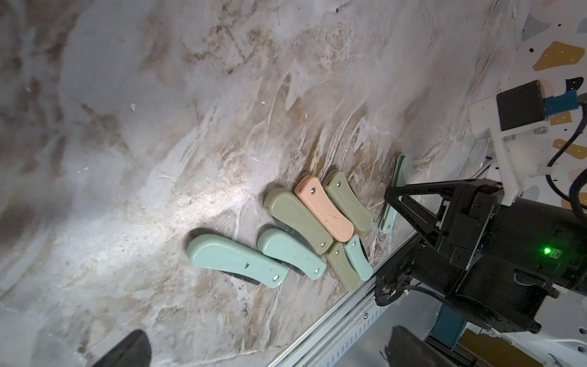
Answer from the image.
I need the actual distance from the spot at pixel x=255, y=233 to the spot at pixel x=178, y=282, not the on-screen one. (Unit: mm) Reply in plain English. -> It's about 64 millimetres.
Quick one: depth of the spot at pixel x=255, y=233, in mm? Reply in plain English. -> 187 millimetres from the camera.
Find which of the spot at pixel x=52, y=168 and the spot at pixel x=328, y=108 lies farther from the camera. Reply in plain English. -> It would be the spot at pixel x=328, y=108.
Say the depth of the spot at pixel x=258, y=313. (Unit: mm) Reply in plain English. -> 217 millimetres.
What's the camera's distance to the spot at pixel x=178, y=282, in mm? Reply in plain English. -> Roughly 152 millimetres.
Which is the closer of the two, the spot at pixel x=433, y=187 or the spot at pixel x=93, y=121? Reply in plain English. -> The spot at pixel x=93, y=121, by the look of it.
